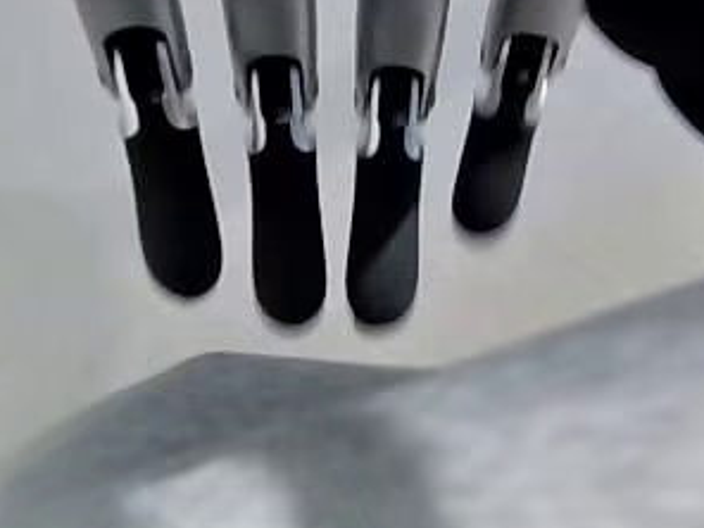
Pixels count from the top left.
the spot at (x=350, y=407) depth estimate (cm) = 12
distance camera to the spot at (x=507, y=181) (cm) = 18
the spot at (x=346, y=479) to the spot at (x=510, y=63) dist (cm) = 9
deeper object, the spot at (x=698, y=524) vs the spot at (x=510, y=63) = spot at (x=510, y=63)
